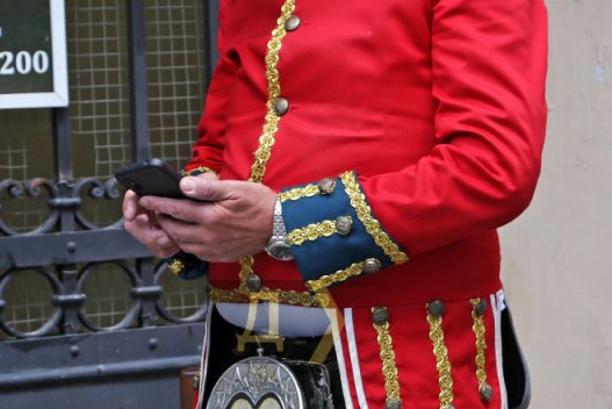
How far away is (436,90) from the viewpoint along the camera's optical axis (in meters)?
2.34

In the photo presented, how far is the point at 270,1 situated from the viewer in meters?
2.57

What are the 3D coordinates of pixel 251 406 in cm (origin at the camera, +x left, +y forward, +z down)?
(7, 244, 28)

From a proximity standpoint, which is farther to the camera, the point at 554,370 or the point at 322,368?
the point at 554,370

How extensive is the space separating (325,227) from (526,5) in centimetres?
41

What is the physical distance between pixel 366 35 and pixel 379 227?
0.27 metres

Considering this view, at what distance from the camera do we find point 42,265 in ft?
12.2

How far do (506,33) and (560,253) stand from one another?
1.52 m

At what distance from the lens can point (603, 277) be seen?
3684 mm

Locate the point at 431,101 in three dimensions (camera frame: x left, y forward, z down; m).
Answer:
(-0.17, 2.41, -0.14)

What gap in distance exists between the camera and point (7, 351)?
146 inches

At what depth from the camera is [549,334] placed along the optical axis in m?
3.83

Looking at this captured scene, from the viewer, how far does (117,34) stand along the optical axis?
152 inches

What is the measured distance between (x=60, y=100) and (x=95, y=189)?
7.9 inches

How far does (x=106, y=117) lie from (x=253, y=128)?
137 centimetres

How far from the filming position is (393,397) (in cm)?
239

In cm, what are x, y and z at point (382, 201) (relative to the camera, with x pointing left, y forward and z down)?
(-10, 231, 0)

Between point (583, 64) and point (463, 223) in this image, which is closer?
point (463, 223)

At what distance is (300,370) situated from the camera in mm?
2440

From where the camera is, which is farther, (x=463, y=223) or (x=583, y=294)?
(x=583, y=294)

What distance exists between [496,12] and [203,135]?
2.06ft
